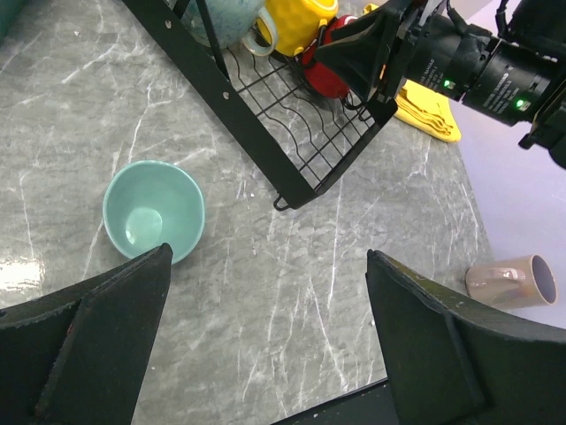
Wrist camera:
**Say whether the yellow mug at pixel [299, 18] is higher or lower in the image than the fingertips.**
higher

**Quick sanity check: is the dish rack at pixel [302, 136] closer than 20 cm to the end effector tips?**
no

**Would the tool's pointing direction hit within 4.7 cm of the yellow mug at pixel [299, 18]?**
no

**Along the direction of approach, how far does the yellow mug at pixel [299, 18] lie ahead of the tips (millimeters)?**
about 411 mm

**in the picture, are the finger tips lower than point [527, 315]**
no

